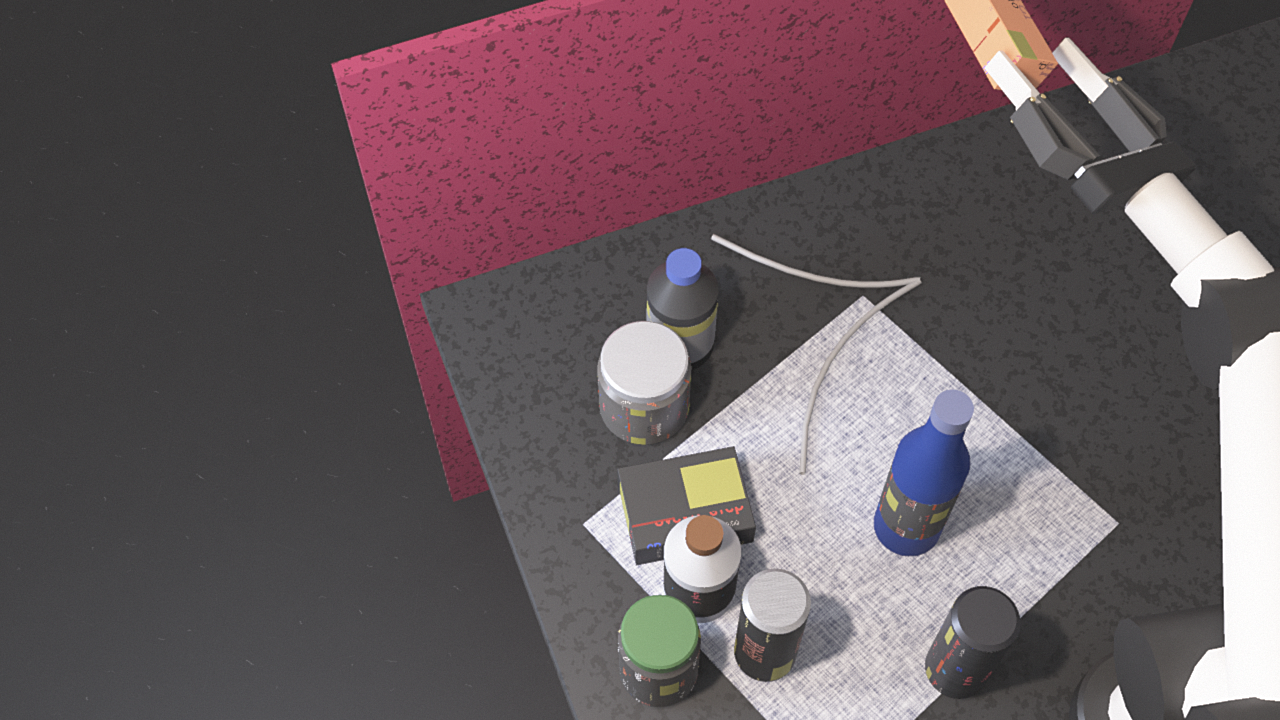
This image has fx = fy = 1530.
Q1. the depth at the can located at x=771, y=624?
[1] 3.8 ft
[2] 0.4 ft
[3] 1.8 ft
[4] 0.9 ft
A1. 1

Q2. Depth reading at pixel x=511, y=574?
[1] 14.6 ft
[2] 28.6 ft
[3] 7.5 ft
A2. 3

Q3. What's the spatial distance between the box located at x=682, y=498 and pixel x=1108, y=661?
[1] 1.2 ft
[2] 0.7 ft
[3] 0.4 ft
A3. 1

Q4. Which has the larger distance to the camera, pixel x=365, y=489 or the bottle located at x=685, y=302?
[1] the bottle located at x=685, y=302
[2] pixel x=365, y=489
A4. 2

Q5. Tell me if the box located at x=682, y=498 is nearer to the camera than 7 ft.
[1] Yes
[2] No
A5. 1

